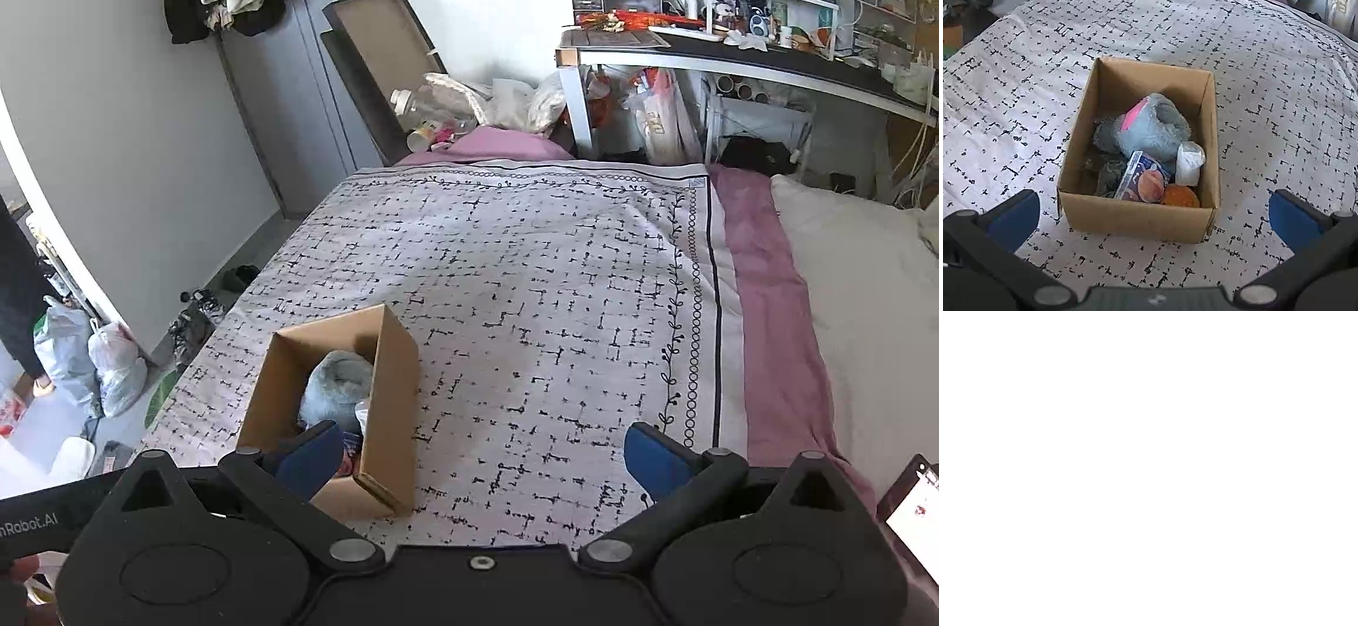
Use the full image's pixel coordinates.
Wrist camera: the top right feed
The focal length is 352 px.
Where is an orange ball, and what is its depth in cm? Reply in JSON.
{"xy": [1181, 196], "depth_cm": 37.9}
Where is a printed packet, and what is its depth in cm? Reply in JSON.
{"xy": [1143, 181], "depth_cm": 35.9}
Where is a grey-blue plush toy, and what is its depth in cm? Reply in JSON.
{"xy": [1155, 124], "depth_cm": 38.9}
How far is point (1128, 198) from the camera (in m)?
0.35
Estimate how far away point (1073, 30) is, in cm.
60.8
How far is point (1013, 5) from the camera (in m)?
1.38
